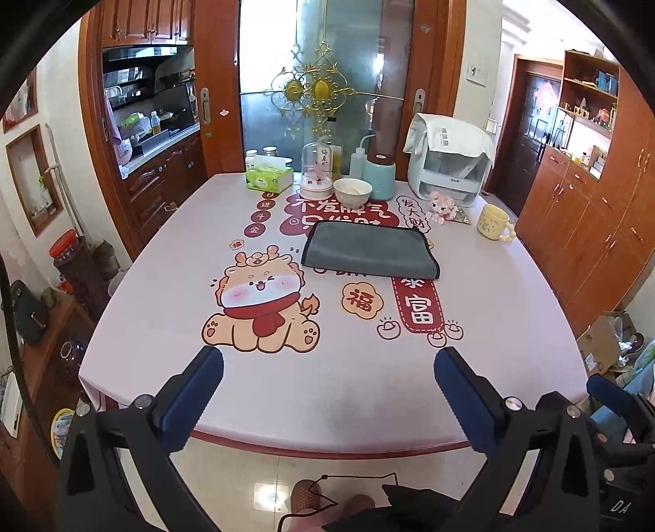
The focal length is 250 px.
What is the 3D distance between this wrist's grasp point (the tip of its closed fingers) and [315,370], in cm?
26.5

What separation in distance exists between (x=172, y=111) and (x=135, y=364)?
2286 millimetres

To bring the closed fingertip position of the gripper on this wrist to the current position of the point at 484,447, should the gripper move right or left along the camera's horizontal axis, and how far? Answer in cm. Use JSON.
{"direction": "right", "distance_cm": 5.3}

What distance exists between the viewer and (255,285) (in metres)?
0.489

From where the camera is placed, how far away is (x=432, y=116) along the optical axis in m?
0.633

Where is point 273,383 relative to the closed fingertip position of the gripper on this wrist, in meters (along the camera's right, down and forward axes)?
(-0.079, 0.126, 0.221)

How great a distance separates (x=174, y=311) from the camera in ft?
1.407

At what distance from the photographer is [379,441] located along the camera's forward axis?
0.966 ft

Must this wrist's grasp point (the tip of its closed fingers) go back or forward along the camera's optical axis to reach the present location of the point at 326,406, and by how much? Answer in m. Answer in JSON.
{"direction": "forward", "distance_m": 0.200}

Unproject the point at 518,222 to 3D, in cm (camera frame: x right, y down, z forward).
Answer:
(191.5, -54.4, 193.2)

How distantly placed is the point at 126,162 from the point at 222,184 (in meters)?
0.991

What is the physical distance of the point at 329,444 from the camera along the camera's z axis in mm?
293

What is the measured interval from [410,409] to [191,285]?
476 mm

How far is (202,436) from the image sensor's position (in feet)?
0.979

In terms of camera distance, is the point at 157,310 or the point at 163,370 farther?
the point at 157,310

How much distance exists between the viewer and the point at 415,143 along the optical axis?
2.415 ft

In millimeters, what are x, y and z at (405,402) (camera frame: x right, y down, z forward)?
(121, 191, 335)

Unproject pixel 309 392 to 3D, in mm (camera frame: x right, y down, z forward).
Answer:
(-24, 171, 346)

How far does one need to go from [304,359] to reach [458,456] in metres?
1.017

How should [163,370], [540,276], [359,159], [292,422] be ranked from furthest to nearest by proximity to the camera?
1. [359,159]
2. [540,276]
3. [163,370]
4. [292,422]

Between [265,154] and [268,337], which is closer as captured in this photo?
[268,337]

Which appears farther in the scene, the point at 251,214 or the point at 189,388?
the point at 251,214

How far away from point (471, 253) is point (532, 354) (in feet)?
1.063

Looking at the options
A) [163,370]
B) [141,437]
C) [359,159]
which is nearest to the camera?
[141,437]

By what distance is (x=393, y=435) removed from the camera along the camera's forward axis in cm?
29.9

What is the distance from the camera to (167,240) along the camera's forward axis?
0.590 m

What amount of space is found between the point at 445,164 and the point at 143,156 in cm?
170.4
